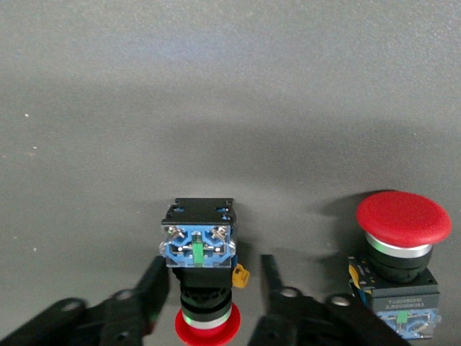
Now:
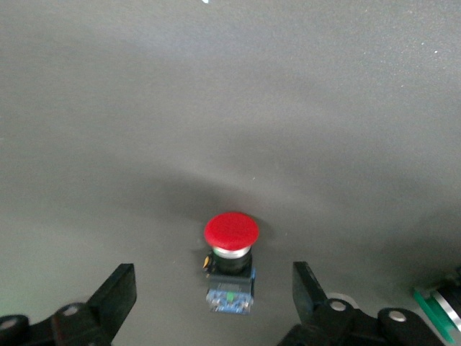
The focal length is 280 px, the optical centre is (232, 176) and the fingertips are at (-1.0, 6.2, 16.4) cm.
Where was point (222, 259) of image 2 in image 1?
[396, 262]
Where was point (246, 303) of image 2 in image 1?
[428, 323]
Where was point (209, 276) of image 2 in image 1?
[373, 290]
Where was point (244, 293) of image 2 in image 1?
[428, 308]
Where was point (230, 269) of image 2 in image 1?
[406, 275]
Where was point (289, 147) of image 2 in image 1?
out of view
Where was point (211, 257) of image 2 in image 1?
[356, 264]
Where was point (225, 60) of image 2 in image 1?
out of view
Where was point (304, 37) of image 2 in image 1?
out of view
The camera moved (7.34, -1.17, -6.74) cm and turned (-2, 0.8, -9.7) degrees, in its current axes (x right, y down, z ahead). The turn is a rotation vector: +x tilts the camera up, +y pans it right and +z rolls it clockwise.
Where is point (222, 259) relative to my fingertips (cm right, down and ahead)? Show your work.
Same point in image 1: (396, 262)
Lens distortion: small
Corrected for the turn = (396, 262) rotated by (2, -0.8, 9.7) degrees = (373, 276)
Parallax in x = 373 - 222 = 151 px
Pixels from centre = 373 - 232 = 141 px
Depth = (focal length · move right - pixels from centre · move ahead) / parallax = (280 · 7.34 - 141 · (-6.74)) / 151 = (2055.2 - (-950.34)) / 151 = 3005.54 / 151 = 19.9 cm
Right of the camera = (x - centre x) · depth / focal length = (222 - 232) · 19.9 / 280 = -0.7 cm
Down from the camera = (y - centre y) · depth / focal length = (259 - 176) · 19.9 / 280 = 5.9 cm
Offset = (right, down, depth) - fingertips = (-0.7, 5.9, 19.9) - (-1.0, 6.2, 16.4) = (0.3, -0.3, 3.5) cm
Between the fingers? no
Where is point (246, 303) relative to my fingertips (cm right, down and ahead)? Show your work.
Same point in image 1: (428, 323)
Lens distortion: small
Corrected for the turn = (428, 323) rotated by (2, -0.8, 9.7) degrees = (393, 339)
Parallax in x = 393 - 246 = 147 px
Pixels from centre = 393 - 232 = 161 px
Depth = (focal length · move right - pixels from centre · move ahead) / parallax = (280 · 7.34 - 161 · (-6.74)) / 147 = (2055.2 - (-1085.14)) / 147 = 3140.34 / 147 = 21.4 cm
Right of the camera = (x - centre x) · depth / focal length = (246 - 232) · 21.4 / 280 = 1.1 cm
Down from the camera = (y - centre y) · depth / focal length = (303 - 176) · 21.4 / 280 = 9.7 cm
Offset = (right, down, depth) - fingertips = (1.1, 9.7, 21.4) - (-1.0, 6.2, 16.4) = (2.1, 3.5, 5.0) cm
Between the fingers? no
